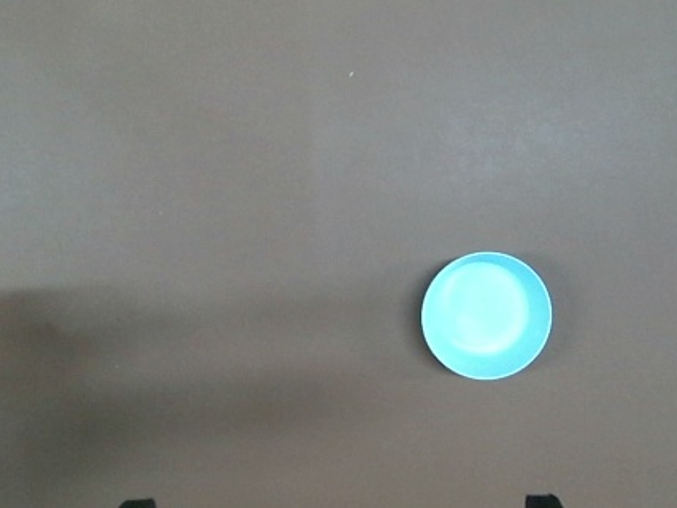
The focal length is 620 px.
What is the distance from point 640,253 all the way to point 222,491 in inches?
19.14

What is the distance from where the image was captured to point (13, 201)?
64.5 centimetres

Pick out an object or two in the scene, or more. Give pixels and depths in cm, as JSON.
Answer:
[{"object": "blue bowl", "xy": [488, 319], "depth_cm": 60.1}]

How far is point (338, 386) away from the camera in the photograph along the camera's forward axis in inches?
24.59

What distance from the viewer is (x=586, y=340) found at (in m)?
0.60

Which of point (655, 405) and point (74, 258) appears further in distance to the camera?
point (74, 258)

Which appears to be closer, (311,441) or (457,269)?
(457,269)

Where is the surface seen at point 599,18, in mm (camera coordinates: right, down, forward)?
(244, -221, 574)

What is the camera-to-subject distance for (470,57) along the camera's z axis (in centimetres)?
58.9

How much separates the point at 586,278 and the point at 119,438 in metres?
0.50

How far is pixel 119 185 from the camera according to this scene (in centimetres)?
63.3

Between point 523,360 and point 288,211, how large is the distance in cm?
26.7

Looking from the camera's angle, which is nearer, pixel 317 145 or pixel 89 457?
pixel 317 145

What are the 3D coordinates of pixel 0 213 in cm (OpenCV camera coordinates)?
(-33.7, -4.0, 64.8)

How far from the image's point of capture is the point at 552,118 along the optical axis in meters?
0.58

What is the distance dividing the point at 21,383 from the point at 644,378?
63.4 cm

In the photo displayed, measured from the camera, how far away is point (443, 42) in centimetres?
59.1

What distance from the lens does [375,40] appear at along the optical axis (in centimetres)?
59.7
